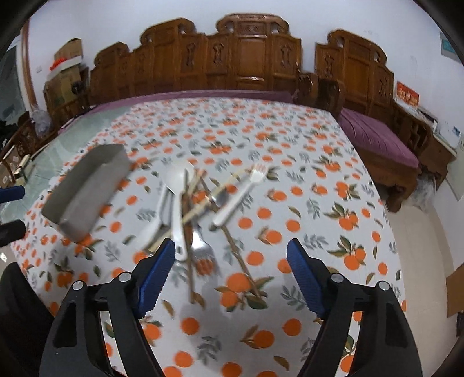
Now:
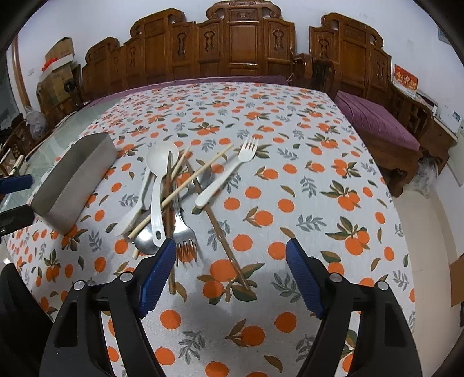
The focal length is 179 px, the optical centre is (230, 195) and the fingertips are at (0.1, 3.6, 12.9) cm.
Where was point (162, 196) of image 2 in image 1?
[181, 213]
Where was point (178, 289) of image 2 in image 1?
[197, 299]
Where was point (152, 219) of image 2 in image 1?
[173, 235]
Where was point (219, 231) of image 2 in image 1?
[234, 248]
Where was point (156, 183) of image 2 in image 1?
[174, 200]
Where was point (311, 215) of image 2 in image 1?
[314, 234]
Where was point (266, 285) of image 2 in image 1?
[276, 296]
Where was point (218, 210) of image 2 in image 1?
[233, 228]
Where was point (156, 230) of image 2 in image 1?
[177, 245]
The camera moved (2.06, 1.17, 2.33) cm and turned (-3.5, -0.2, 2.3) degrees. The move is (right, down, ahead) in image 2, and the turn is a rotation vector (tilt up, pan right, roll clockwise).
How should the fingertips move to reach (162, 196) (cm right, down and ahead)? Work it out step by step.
In image 1: (181, 213)
Lens distortion: too large to triangulate
Depth by eye ≈ 21.4 cm
Right of the camera ≈ -8.6 cm
Down from the camera ≈ 0.1 cm
From the fingertips = (right, down, depth) - fingertips = (-8.6, 0.1, 21.4) - (0.1, 3.6, 12.9) = (-8.7, -3.5, 8.5) cm
Between the fingers? no
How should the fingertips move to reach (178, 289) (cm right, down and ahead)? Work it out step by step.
In image 1: (197, 299)
Lens distortion: too large to triangulate
Depth by eye ≈ 15.5 cm
Right of the camera ≈ -5.2 cm
Down from the camera ≈ 9.3 cm
From the fingertips = (right, down, depth) - fingertips = (-5.2, 9.3, 15.5) - (0.1, 3.6, 12.9) = (-5.3, 5.7, 2.6) cm
Between the fingers? no
